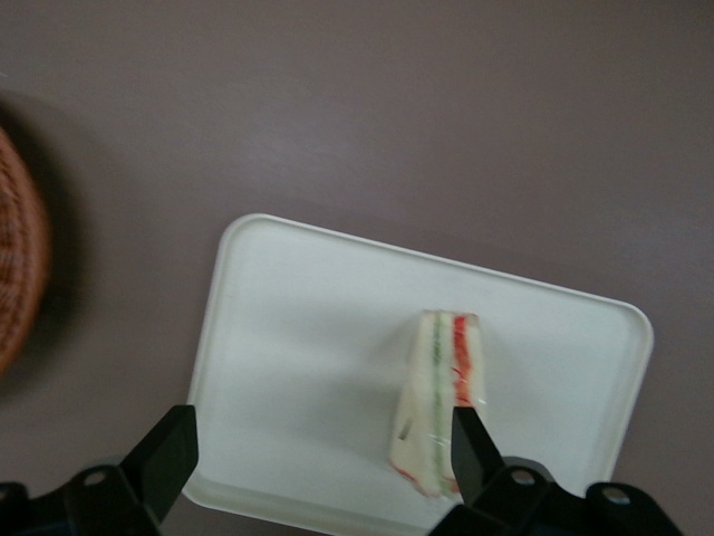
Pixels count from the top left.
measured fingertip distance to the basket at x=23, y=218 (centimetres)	29
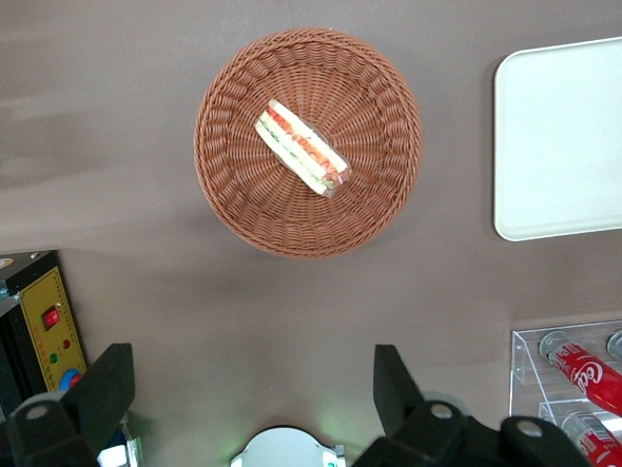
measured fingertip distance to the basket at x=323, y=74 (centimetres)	45
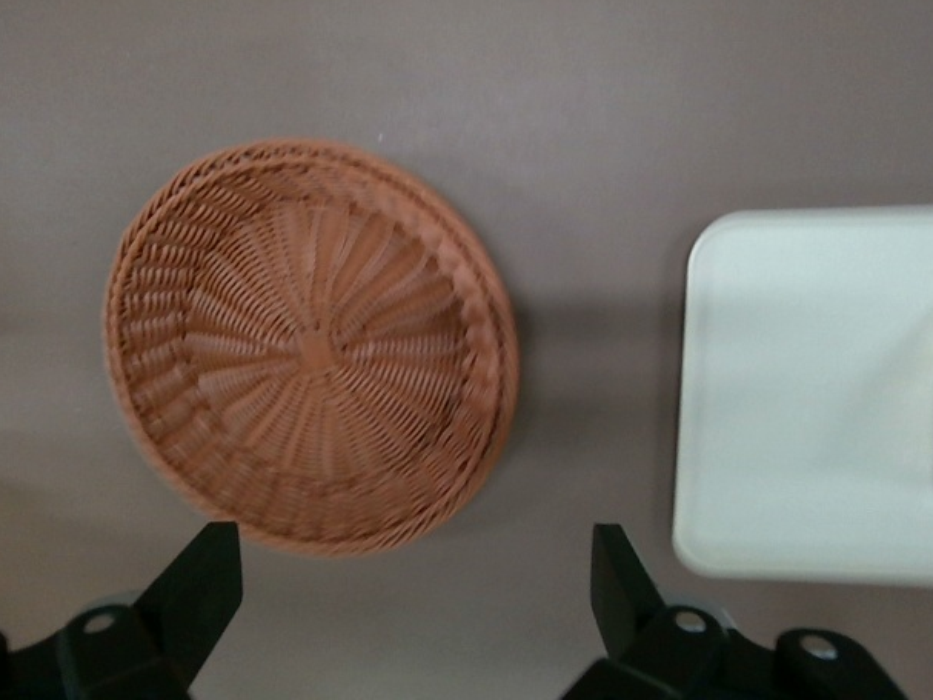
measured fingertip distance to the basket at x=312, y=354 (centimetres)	30
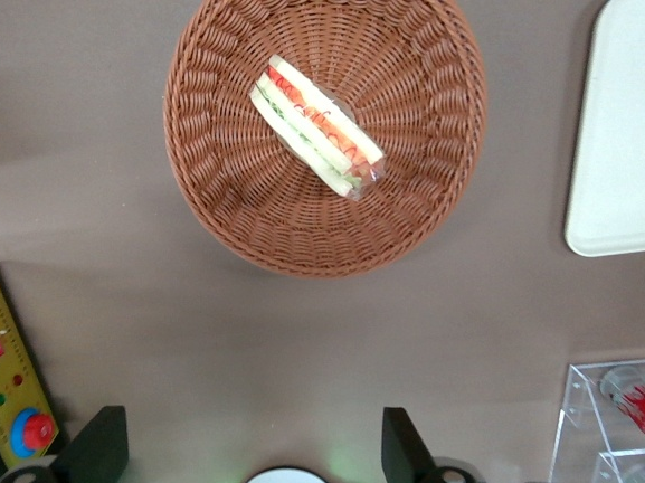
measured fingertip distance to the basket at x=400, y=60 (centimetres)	37
